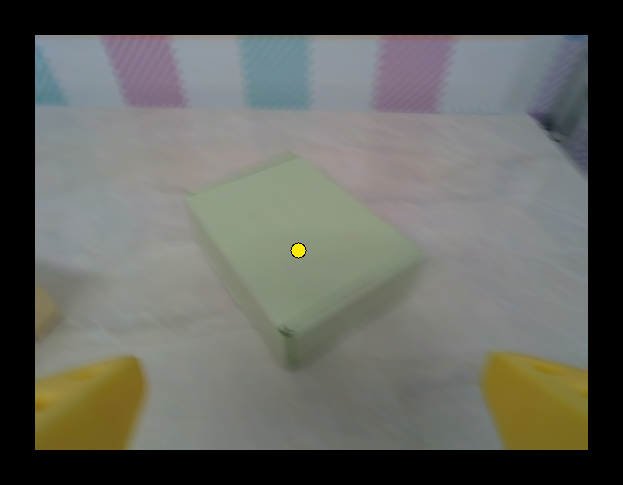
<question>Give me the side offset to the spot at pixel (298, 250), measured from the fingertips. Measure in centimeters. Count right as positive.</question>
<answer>-0.7</answer>
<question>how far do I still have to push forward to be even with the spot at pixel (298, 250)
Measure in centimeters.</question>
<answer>12.4</answer>
